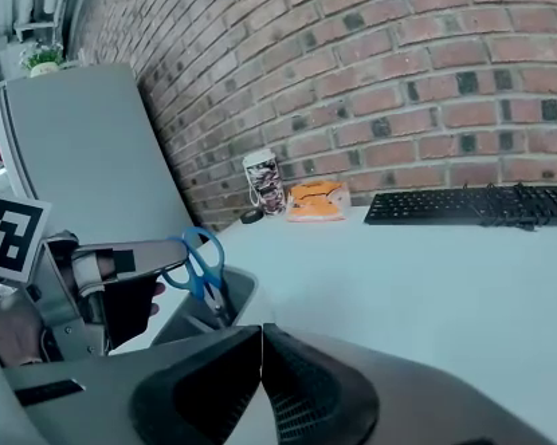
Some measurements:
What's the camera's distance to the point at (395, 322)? The depth at the point at (395, 322) is 0.186 meters.
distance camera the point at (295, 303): The camera sees the point at (295, 303) at a depth of 0.259 meters.
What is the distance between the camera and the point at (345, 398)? The distance between the lens and the point at (345, 398) is 0.047 meters.
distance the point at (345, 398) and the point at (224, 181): The real-world distance between the point at (345, 398) and the point at (224, 181) is approximately 0.719 meters.
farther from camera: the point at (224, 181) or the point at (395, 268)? As for the point at (224, 181) and the point at (395, 268), the farther away is the point at (224, 181).
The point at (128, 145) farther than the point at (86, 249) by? The additional distance from the camera to the point at (128, 145), beyond the point at (86, 249), is 0.477 meters.
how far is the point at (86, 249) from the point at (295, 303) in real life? The 3D distance between the point at (295, 303) and the point at (86, 249) comes to 0.240 meters.
